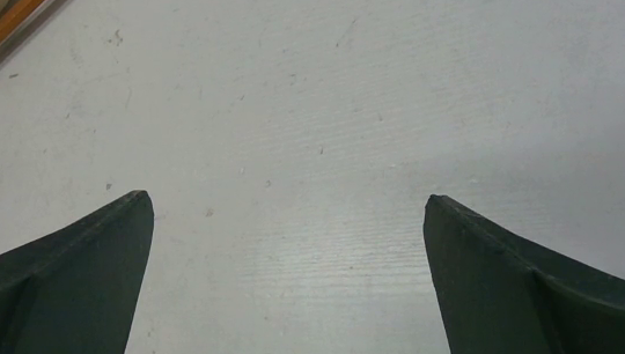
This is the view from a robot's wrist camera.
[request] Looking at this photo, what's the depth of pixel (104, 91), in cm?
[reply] About 38.7 cm.
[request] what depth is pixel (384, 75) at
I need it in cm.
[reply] It's 28.9 cm away.
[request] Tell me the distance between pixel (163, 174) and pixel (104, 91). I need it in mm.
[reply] 102 mm or so.
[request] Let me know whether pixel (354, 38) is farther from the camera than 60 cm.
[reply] no
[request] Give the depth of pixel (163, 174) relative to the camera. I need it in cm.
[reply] 33.9 cm or so.
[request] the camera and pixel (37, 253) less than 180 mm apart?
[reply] yes
